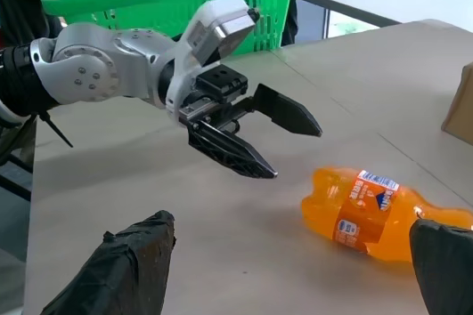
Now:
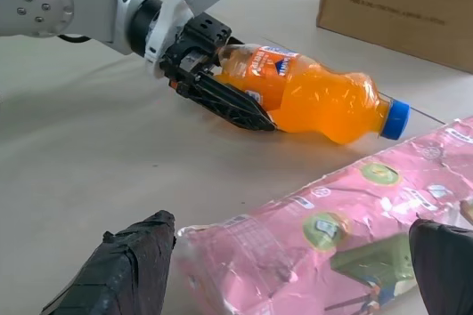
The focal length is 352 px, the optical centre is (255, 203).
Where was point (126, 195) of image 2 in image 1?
[210, 298]
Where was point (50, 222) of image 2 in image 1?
hidden
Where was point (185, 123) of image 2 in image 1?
[283, 225]
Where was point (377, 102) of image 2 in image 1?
out of view
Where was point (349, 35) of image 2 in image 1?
out of view
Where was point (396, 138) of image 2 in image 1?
out of view
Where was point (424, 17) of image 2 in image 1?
out of view
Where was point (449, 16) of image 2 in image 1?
out of view
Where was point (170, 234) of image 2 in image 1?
on the gripper
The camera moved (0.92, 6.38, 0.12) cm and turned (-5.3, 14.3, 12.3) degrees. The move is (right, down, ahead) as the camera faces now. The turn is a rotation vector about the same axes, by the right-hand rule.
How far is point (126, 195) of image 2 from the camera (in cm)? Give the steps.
Match in image 1: (210, 298)
Lens distortion: small
Without the rotation = (210, 298) rotated by (5.3, -14.3, -12.3) degrees = (138, 286)
Parallax in y = 286 - 195 = 91 px
Pixels from centre = 286 - 203 = 83 px
Depth = (focal length × move down - pixels from centre × move ahead) / parallax = (352 × 6.38 - 83 × 0.12) / 91 = (2245.76 - 9.96) / 91 = 2235.8 / 91 = 24.6 cm
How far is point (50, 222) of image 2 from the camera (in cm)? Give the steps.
Match in image 1: hidden, so can't triangulate
Depth by eye ≈ 22.6 cm
